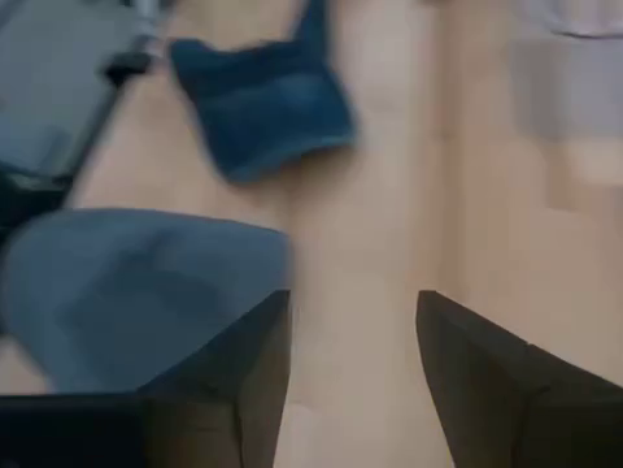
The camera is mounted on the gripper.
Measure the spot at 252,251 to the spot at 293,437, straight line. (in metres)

0.116 m.

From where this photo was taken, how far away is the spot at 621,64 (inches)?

14.4 in.

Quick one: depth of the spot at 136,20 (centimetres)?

50.7 cm.

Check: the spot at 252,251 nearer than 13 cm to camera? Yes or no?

No.

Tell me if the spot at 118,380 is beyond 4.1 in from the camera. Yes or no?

Yes.

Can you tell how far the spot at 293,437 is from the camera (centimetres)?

25.3 cm.

